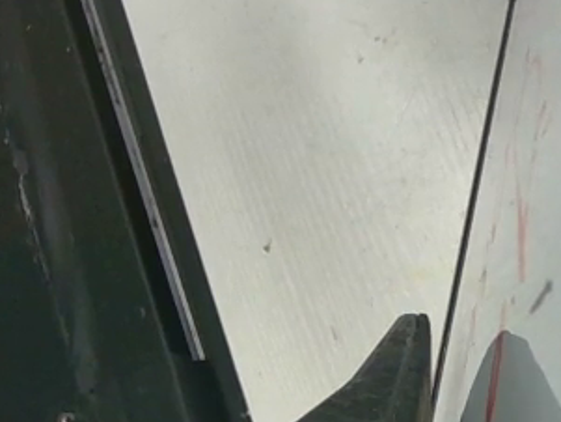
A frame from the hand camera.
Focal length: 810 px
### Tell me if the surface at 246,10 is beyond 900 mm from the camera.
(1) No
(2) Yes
(1) No

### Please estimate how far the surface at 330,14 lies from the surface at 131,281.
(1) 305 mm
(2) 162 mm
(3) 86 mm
(2) 162 mm

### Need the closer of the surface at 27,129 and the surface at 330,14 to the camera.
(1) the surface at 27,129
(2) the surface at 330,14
(2) the surface at 330,14

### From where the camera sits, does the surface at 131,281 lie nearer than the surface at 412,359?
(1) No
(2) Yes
(1) No

